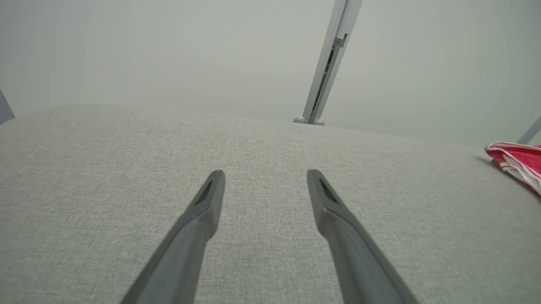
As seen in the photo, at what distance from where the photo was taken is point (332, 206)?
3.14 inches

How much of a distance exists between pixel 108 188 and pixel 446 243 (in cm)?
31.5

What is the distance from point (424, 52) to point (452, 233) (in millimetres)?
664

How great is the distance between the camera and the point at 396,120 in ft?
2.524

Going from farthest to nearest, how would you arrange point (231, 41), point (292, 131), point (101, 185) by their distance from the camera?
point (231, 41)
point (292, 131)
point (101, 185)

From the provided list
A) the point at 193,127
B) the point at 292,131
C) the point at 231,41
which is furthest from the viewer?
the point at 231,41

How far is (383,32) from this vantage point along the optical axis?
0.587m

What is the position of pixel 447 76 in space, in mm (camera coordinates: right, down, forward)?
(600, -287, 678)

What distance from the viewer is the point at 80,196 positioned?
0.166 m

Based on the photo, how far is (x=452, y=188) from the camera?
0.269 metres

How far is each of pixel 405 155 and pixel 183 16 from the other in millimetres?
616

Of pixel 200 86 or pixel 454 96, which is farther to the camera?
pixel 454 96

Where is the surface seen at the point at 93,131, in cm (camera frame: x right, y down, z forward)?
(-22.2, -3.6, 24.9)

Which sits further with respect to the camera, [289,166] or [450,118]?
[450,118]

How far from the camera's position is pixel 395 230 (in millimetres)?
190

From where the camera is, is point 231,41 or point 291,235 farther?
point 231,41

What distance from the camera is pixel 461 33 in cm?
59.6

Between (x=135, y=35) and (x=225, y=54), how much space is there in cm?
24.5

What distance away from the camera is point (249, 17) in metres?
0.544

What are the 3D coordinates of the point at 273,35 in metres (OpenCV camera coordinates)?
(0.007, -0.354, 0.575)

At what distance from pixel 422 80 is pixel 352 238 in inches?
33.00

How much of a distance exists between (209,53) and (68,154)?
48.8 centimetres

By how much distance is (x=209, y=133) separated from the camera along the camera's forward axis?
0.287 m
